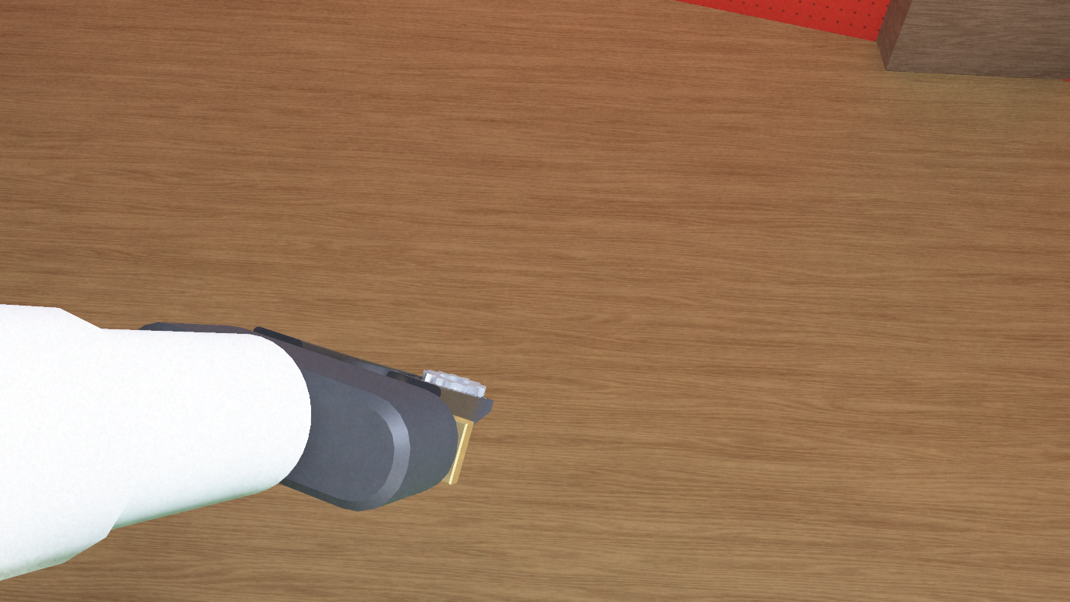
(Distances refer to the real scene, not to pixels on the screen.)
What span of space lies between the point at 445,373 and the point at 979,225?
5.539 ft

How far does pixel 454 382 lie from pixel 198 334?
0.161m

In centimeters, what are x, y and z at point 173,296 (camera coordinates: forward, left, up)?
(163.5, 64.9, 0.9)

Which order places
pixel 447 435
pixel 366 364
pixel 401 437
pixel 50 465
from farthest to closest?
pixel 366 364, pixel 447 435, pixel 401 437, pixel 50 465

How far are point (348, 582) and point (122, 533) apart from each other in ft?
1.144

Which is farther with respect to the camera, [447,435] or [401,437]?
[447,435]

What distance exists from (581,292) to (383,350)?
14.62 inches

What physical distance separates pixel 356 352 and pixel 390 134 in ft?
1.882

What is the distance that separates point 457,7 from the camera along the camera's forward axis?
2.242 metres

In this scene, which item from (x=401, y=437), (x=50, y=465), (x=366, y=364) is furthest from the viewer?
(x=366, y=364)

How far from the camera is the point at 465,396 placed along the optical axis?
319 mm

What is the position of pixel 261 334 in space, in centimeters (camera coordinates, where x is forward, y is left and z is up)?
(29.2, 8.8, -1.1)

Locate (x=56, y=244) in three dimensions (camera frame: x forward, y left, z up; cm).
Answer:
(170.8, 89.9, 10.5)

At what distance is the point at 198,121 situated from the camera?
1.945 metres

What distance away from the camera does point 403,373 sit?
36.5cm

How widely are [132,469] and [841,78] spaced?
84.36 inches

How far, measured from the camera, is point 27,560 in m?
0.156

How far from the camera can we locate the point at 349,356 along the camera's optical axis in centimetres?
32.0

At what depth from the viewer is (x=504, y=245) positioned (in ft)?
5.679

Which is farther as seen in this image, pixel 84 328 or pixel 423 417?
pixel 423 417

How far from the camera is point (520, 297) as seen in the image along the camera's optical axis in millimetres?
1650

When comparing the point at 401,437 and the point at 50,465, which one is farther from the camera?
the point at 401,437

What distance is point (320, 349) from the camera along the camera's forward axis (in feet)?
0.981
